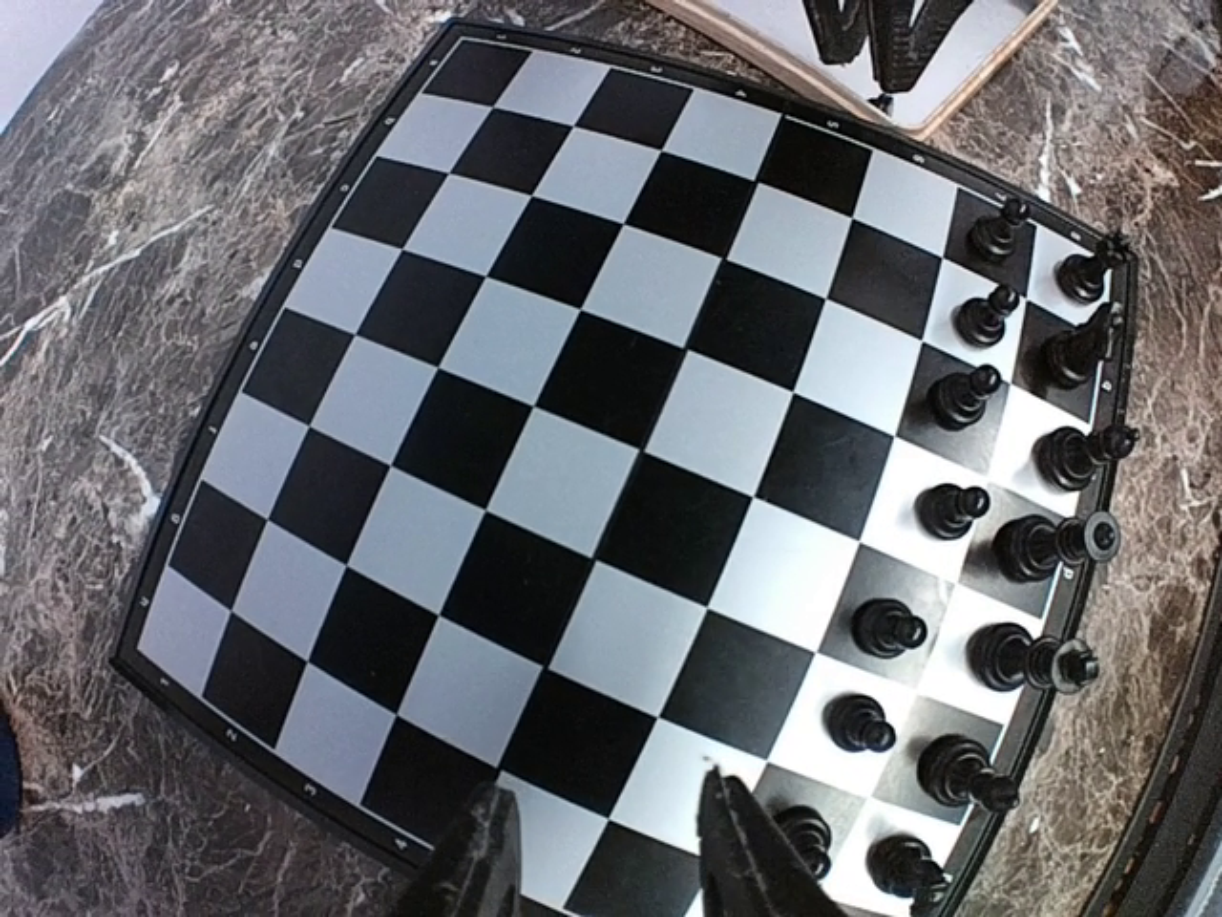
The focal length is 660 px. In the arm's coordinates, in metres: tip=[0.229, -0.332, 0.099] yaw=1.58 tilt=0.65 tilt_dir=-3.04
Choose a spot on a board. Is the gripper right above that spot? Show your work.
Board: at (562, 453)
Spot straight below the gripper: (629, 730)
Error right in the picture ~ -0.017 m
Error up in the picture ~ 0.074 m
Picture right, in the arm's axes = (cos(yaw), sin(yaw)) = (cos(1.58), sin(1.58)) = (-0.009, 1.000)
Picture up, in the arm's axes = (-sin(yaw), cos(yaw)) = (-1.000, -0.009)
Move = error right * picture right + error up * picture up = -0.017 * (-0.009, 1.000) + 0.074 * (-1.000, -0.009) = (-0.074, -0.018) m
New position = tip + move = (0.229, -0.332) + (-0.074, -0.018) = (0.155, -0.350) m
Length of the move = sqrt((-0.074)**2 + (-0.018)**2) = 0.076 m
Lined up (within 0.02 m)? 0.076 >= 0.02, so no
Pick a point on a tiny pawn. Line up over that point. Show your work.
Tiny pawn: at (948, 507)
Spot straight below the gripper: (629, 730)
Error right in the picture ~ 0.086 m
Error up in the picture ~ 0.054 m
Picture right, in the arm's axes = (cos(yaw), sin(yaw)) = (cos(1.58), sin(1.58)) = (-0.009, 1.000)
Picture up, in the arm's axes = (-sin(yaw), cos(yaw)) = (-1.000, -0.009)
Move = error right * picture right + error up * picture up = 0.086 * (-0.009, 1.000) + 0.054 * (-1.000, -0.009) = (-0.055, 0.086) m
New position = tip + move = (0.229, -0.332) + (-0.055, 0.086) = (0.174, -0.246) m
Length of the move = sqrt((-0.055)**2 + 0.086**2) = 0.102 m
Lined up to begin with (within 0.02 m)? 0.102 >= 0.02, so no
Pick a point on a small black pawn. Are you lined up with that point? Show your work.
Small black pawn: at (957, 400)
Spot straight below the gripper: (629, 730)
Error right in the picture ~ 0.094 m
Error up in the picture ~ 0.083 m
Picture right, in the arm's axes = (cos(yaw), sin(yaw)) = (cos(1.58), sin(1.58)) = (-0.009, 1.000)
Picture up, in the arm's axes = (-sin(yaw), cos(yaw)) = (-1.000, -0.009)
Move = error right * picture right + error up * picture up = 0.094 * (-0.009, 1.000) + 0.083 * (-1.000, -0.009) = (-0.084, 0.093) m
New position = tip + move = (0.229, -0.332) + (-0.084, 0.093) = (0.145, -0.239) m
Length of the move = sqrt((-0.084)**2 + 0.093**2) = 0.125 m
Lined up (within 0.02 m)? 0.125 >= 0.02, so no
